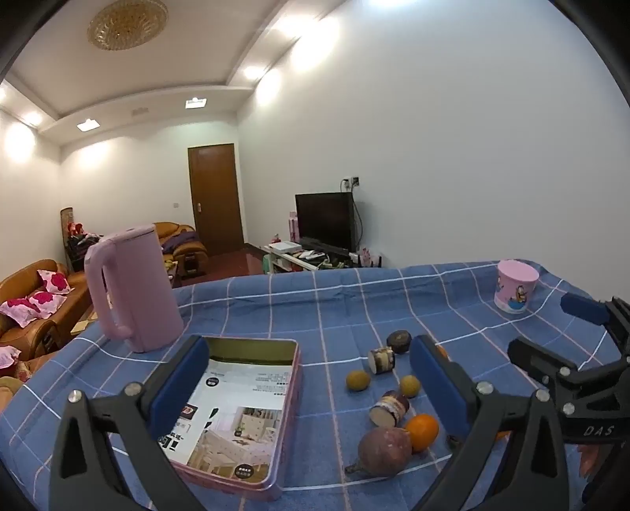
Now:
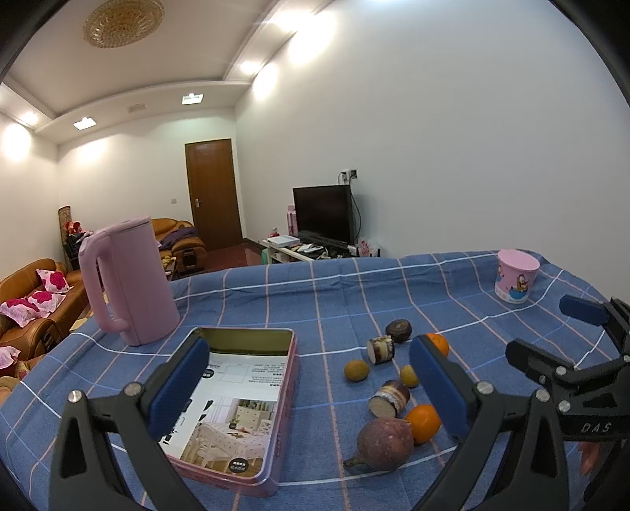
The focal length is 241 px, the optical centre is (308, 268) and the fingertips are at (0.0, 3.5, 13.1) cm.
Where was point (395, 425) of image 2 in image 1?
[394, 434]
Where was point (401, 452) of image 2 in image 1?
[399, 459]
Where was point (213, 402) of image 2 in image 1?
[218, 410]
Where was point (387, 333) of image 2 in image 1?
[388, 344]
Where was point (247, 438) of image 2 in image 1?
[251, 445]
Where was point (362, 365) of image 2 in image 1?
[362, 375]
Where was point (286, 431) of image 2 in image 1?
[290, 439]
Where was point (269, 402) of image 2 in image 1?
[273, 411]
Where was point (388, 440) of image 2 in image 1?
[387, 448]
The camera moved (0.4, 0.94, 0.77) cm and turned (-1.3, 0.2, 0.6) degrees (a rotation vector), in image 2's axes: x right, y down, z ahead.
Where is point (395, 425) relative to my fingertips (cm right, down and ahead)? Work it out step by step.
In image 1: (394, 434)
Lens distortion: too large to triangulate
Depth ≈ 15.2 cm
Right of the camera ≈ 6.9 cm
Down from the camera ≈ 12.4 cm
Offset = (right, down, depth) − fingertips = (6.9, 12.4, 15.2) − (0.0, 3.5, 13.1) = (6.9, 8.9, 2.1) cm
Would closing now pinch that exact spot? no
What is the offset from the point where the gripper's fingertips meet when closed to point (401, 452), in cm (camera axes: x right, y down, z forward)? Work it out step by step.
In image 1: (399, 459)
Lens distortion: too large to triangulate
Depth ≈ 13.2 cm
Right of the camera ≈ 7.0 cm
Down from the camera ≈ 13.9 cm
Offset = (right, down, depth) − fingertips = (7.0, 13.9, 13.2) − (0.0, 3.5, 13.1) = (7.0, 10.4, 0.1) cm
Would closing now pinch that exact spot? no
